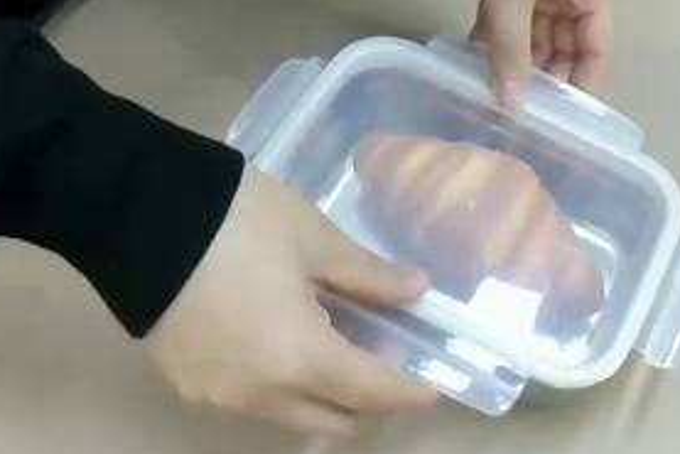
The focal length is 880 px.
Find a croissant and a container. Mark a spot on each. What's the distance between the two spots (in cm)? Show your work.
Croissant: at (467, 212), depth ~ 42.2 cm
Container: at (538, 219), depth ~ 43.0 cm
Gap across the image ~ 3.5 cm
Depth gap = 43.0 - 42.2 = 0.8 cm
Straight-line distance = sqrt(gap across the image**2 + depth gap**2) = sqrt(3.5**2 + 0.8**2) = 3.6 cm
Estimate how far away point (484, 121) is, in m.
0.458
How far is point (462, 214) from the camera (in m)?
0.423
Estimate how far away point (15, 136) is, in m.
0.284
